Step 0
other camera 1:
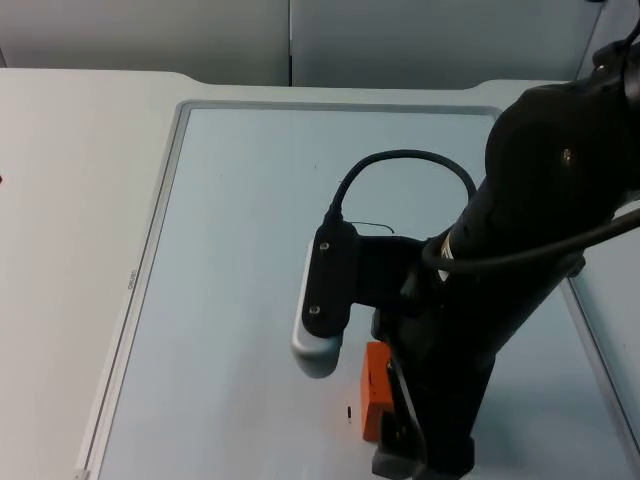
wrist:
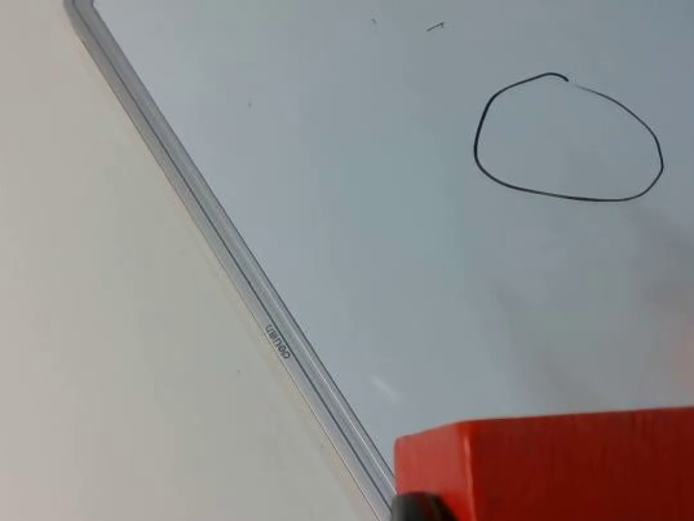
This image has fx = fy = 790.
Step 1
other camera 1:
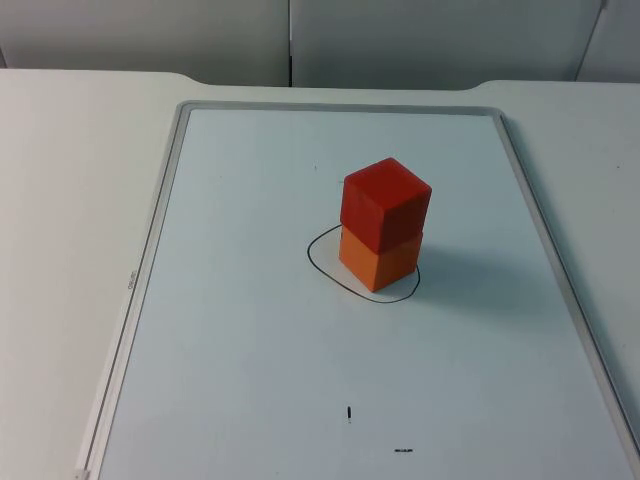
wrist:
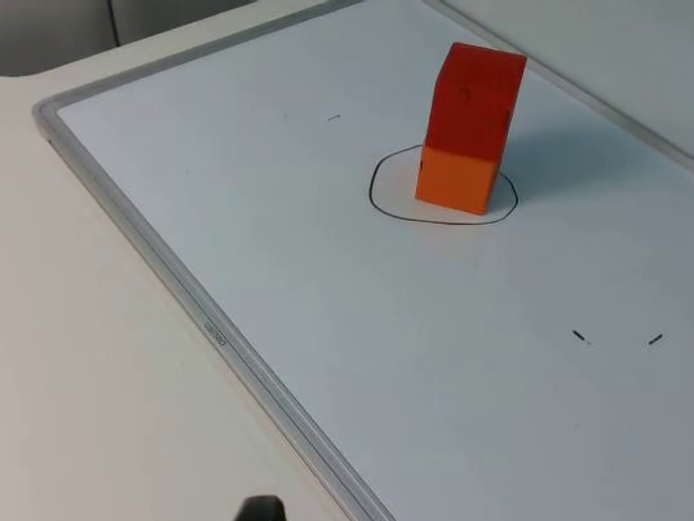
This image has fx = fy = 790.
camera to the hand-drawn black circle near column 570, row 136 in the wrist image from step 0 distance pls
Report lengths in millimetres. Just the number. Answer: 471
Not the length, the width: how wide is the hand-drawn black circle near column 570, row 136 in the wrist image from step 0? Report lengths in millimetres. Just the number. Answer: 108
